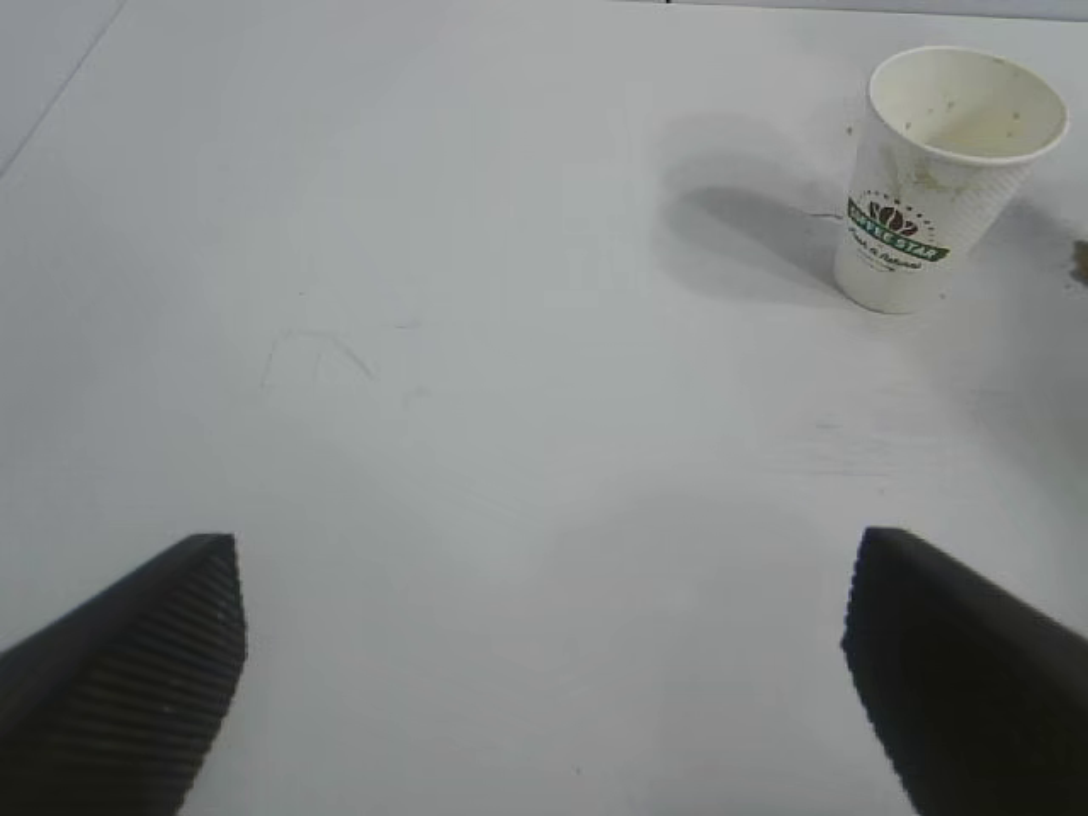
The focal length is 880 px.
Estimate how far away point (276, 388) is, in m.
0.449
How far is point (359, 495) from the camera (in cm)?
41.2
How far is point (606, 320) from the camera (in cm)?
47.8
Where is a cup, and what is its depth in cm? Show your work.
Pixel: (961, 119)
Endpoints: (864, 125), (990, 223)
Apparent size = √((990 − 864)² + (223 − 125)²) = 160 px
Physical size ≈ 7.7 cm
Distance = focal length × physical size ÷ apparent size = 880 × 7.7 ÷ 160 = 42.4 cm
